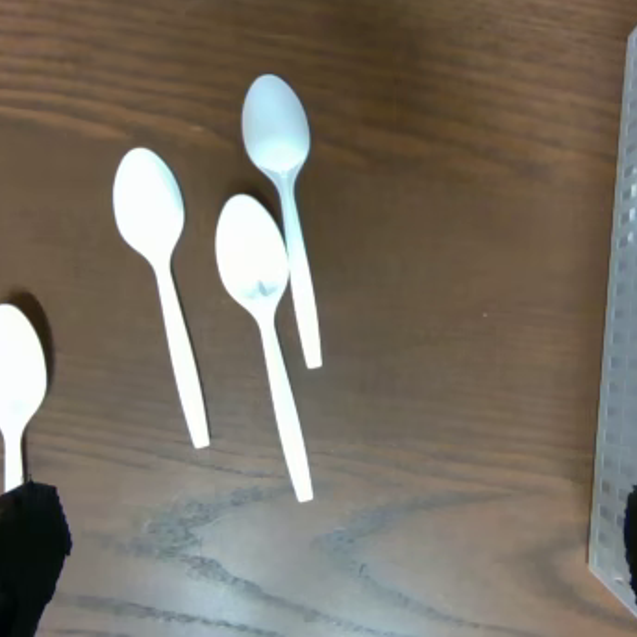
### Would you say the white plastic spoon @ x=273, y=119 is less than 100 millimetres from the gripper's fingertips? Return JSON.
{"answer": false}

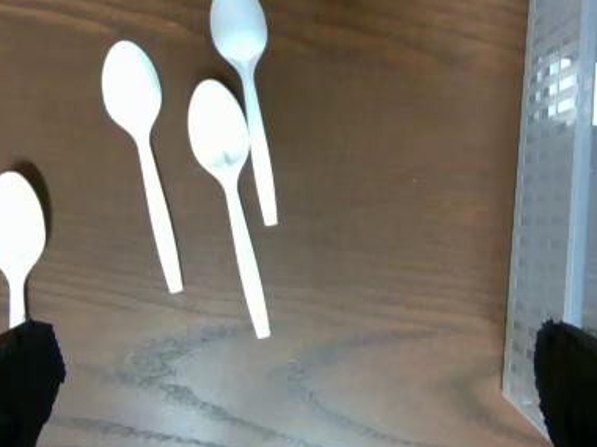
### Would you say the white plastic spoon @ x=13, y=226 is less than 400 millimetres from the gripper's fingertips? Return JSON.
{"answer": true}

